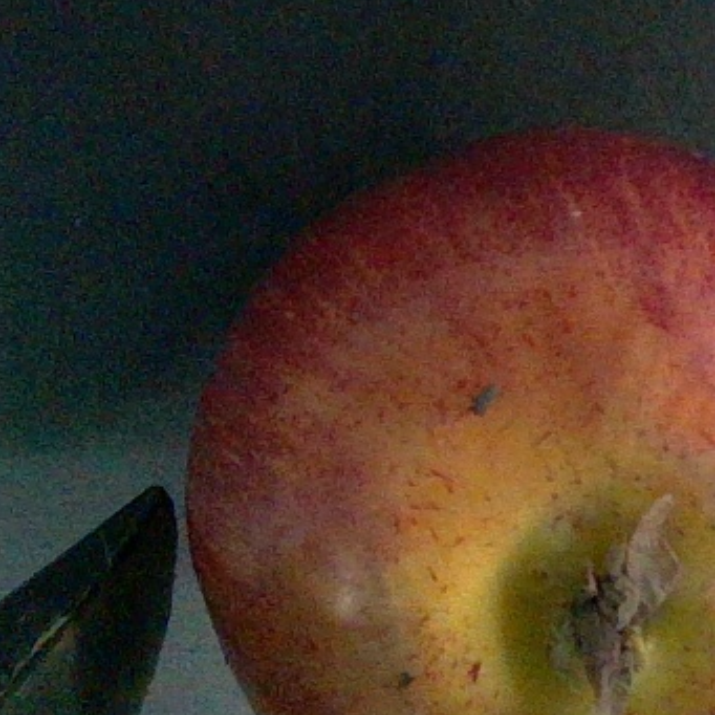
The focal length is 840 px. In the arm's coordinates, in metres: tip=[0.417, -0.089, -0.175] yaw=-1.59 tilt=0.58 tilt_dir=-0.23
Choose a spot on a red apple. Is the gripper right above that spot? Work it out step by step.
Red apple: pixel (554, 456)
Going straight down, the gripper lands at: (515, 524)
Offset right in the image ≈ -0.005 m (measured in the arm's xy plane; from this camera angle, the point appears right of the landing spot)
Offset up in the image ≈ 0.012 m
Image right, in the arm's axes = (cos(yaw), sin(yaw)) = (cos(-1.59), sin(-1.59)) = (-0.019, -1.000)
Image up, in the arm's axes = (-sin(yaw), cos(yaw)) = (1.000, -0.019)
Move = offset right · image right + offset up · image up = -0.005 · (-0.019, -1.000) + 0.012 · (1.000, -0.019) = (0.012, 0.005) m
Goal = tip + move = (0.417, -0.089) + (0.012, 0.005) = (0.429, -0.084) m
Length of the move = √(0.012² + 0.005²) = 0.013 m
Lined up (within 0.02 m)? 0.013 < 0.02, so yes
